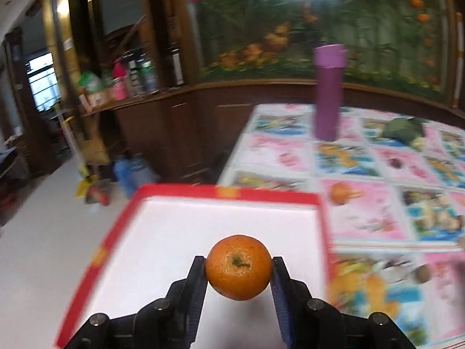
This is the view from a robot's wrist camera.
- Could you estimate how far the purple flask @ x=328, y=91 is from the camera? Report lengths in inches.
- ~15.2 inches
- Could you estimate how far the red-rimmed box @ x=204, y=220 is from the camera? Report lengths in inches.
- ~11.3 inches
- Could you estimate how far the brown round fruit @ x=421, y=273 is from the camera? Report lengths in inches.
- ~7.6 inches
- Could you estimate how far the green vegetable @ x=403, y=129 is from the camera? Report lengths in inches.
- ~16.4 inches
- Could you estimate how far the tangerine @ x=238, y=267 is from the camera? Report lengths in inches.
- ~4.1 inches
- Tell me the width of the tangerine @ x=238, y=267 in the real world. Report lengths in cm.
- ~3.4 centimetres
